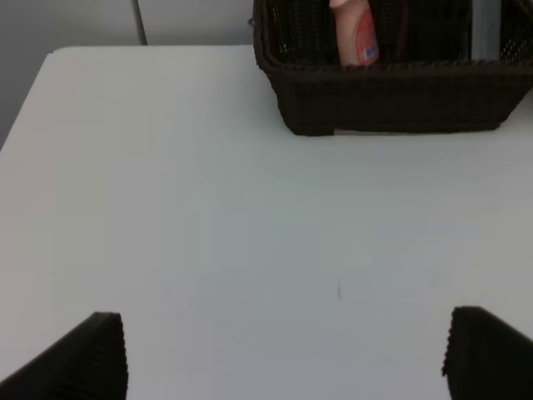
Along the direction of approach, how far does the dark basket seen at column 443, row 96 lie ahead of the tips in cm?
39.1 cm
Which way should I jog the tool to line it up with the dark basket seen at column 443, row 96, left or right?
right
